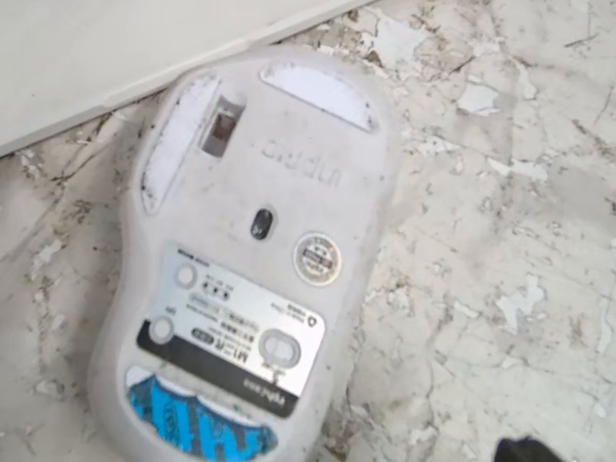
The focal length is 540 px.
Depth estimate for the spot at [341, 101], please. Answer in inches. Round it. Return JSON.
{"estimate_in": 6}
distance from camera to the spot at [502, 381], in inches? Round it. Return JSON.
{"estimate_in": 6}
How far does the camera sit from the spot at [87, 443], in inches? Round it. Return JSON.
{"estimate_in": 5}
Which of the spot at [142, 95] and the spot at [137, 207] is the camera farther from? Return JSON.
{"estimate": "spot at [142, 95]"}
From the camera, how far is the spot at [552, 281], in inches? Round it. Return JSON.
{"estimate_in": 7}
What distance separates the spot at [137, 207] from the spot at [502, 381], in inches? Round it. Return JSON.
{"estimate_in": 4}
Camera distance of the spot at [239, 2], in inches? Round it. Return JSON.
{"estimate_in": 7}
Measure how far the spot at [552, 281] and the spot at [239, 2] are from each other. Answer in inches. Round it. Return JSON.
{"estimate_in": 5}
